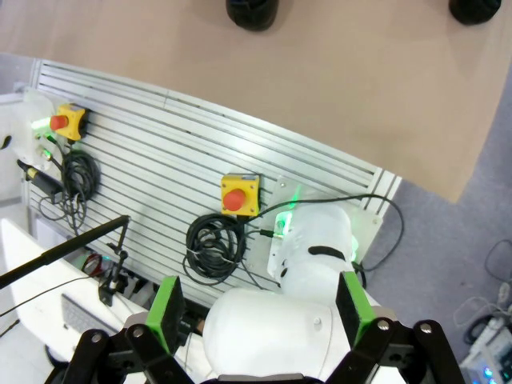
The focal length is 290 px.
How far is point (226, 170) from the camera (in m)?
0.62
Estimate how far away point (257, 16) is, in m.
0.32
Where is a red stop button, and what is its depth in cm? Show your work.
Position in the image: (234, 200)
Endpoints: (223, 200), (245, 200)
Apparent size = 245 - 223 = 22 px
True size ≈ 4.0 cm
Depth = focal length × true size / apparent size = 290 × 4.0 / 22 = 52.7 cm
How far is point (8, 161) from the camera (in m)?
1.38
